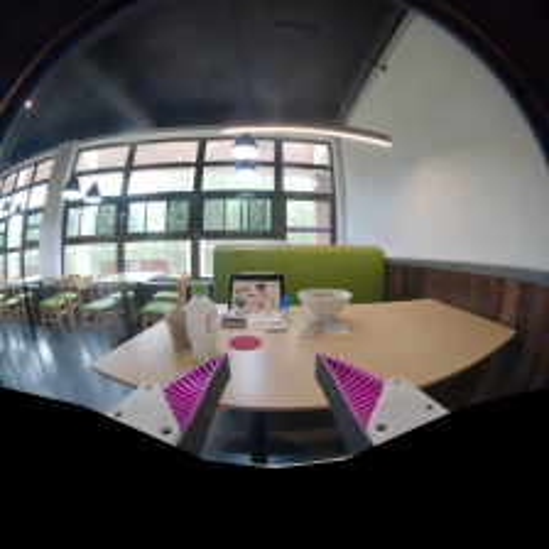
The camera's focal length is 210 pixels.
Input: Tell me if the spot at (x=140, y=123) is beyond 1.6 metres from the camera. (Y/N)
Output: Y
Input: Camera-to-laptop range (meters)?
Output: That's 0.95 metres.
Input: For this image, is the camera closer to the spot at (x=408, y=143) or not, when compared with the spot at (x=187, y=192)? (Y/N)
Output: Y
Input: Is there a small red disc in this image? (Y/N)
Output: Y
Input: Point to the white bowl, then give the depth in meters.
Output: (x=322, y=307), 0.69 metres
